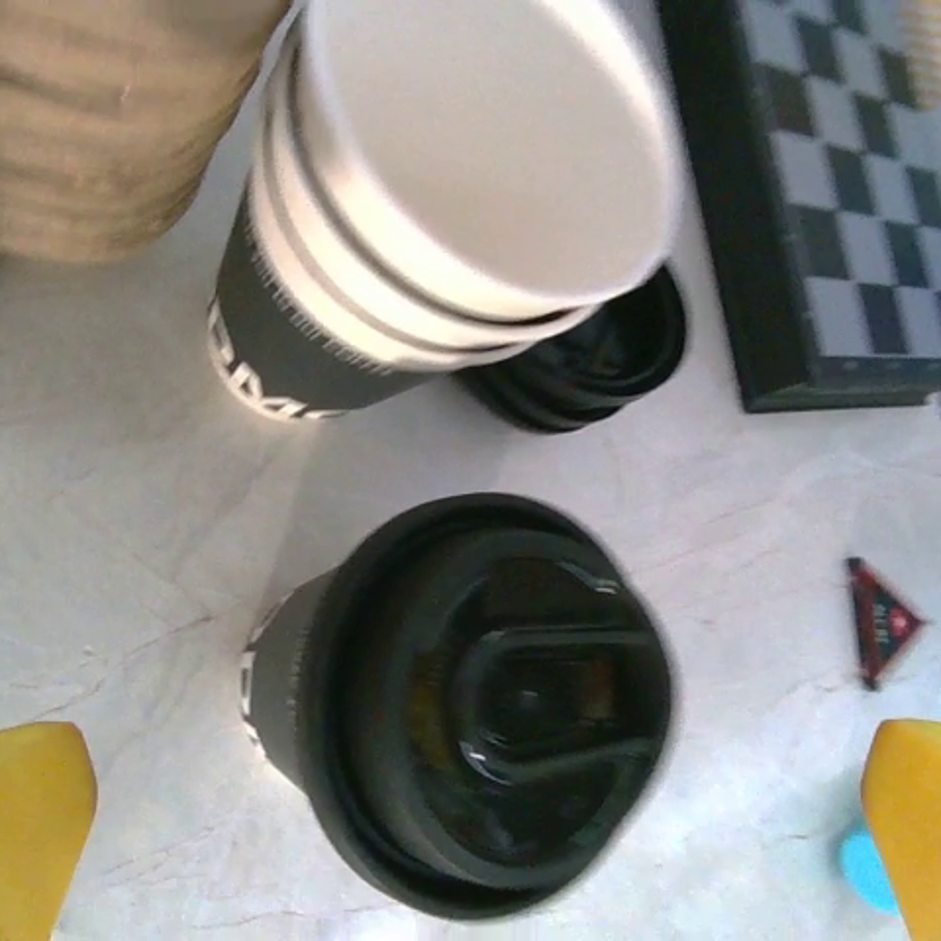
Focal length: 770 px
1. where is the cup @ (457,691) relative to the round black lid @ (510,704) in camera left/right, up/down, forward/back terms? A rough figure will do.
left by 11 mm / up by 5 mm / back by 8 mm
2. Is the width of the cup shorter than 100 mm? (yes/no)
yes
